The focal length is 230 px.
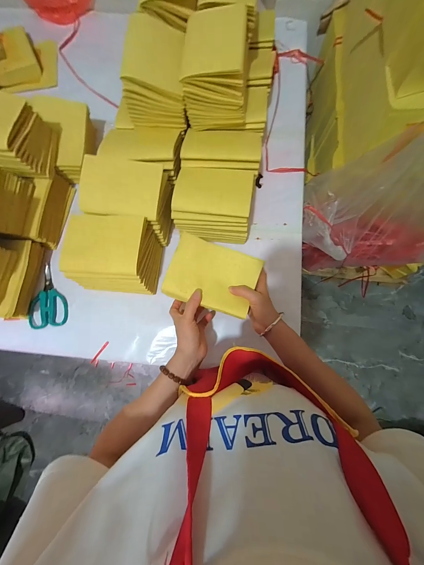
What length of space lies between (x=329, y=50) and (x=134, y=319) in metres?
1.011

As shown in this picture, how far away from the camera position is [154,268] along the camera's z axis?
1.664 feet

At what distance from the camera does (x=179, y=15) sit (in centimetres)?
45.4

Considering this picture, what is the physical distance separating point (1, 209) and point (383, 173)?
2.508 feet

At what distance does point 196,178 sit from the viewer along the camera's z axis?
477 mm

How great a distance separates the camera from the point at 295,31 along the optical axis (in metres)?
0.666

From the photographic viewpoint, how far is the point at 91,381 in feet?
4.459

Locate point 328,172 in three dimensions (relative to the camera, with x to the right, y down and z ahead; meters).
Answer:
(0.281, -0.264, 0.552)

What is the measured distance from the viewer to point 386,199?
0.519 meters

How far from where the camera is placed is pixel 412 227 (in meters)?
0.564

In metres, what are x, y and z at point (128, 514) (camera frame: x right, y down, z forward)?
(-0.061, 0.170, 0.169)

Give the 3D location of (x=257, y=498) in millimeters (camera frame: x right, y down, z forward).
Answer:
(33, 156, 165)

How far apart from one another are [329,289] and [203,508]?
4.860ft

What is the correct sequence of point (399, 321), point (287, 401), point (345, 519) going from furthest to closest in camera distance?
point (399, 321), point (287, 401), point (345, 519)

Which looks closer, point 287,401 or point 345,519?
point 345,519

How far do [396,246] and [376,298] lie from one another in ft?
2.964

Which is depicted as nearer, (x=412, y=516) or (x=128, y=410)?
(x=412, y=516)

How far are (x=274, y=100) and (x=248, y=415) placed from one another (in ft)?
2.433

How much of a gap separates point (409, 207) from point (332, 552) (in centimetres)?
63.6

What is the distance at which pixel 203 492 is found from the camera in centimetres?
17.2

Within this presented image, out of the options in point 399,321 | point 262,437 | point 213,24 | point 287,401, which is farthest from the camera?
point 399,321

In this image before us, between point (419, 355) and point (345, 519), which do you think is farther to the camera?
point (419, 355)

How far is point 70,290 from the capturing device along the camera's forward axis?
0.621 meters
